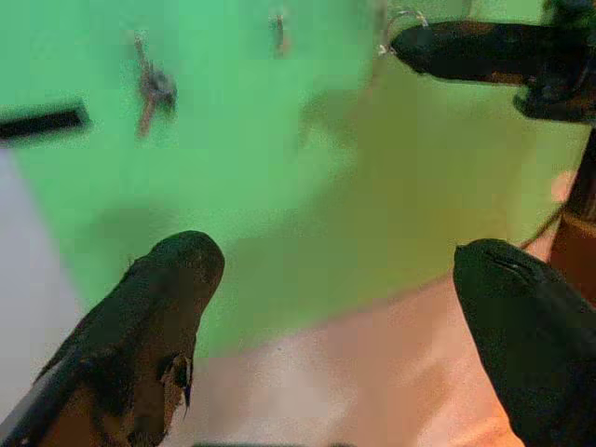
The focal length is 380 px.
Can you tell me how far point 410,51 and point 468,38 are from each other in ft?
0.095

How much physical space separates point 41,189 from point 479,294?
0.267 m

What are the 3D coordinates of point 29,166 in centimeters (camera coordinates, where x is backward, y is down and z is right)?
(-23.8, -3.6, -17.1)

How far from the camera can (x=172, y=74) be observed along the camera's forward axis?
9.57 inches

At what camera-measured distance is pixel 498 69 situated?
0.648ft

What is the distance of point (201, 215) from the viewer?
30.2 cm

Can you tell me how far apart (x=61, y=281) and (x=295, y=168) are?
19.9cm

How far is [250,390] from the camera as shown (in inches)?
17.17

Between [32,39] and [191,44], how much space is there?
0.280 feet

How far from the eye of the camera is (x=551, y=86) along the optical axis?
0.635ft

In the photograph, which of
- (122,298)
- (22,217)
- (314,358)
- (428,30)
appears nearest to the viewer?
(122,298)

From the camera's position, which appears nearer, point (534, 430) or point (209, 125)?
point (534, 430)

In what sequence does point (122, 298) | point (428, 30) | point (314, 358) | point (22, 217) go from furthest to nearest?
point (314, 358)
point (22, 217)
point (428, 30)
point (122, 298)

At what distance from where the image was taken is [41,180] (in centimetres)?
24.4

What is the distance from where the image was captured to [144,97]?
242 mm

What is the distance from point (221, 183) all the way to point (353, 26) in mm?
152

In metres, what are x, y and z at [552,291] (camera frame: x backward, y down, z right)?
(-0.070, 0.013, 0.047)

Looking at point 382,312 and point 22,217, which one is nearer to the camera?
point 22,217

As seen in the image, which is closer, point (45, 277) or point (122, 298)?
point (122, 298)

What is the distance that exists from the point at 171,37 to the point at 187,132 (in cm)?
6.1

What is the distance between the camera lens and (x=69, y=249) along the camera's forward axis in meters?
0.274

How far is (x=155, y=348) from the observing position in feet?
0.219

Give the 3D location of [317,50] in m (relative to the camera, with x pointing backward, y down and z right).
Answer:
(-0.274, -0.125, 0.011)
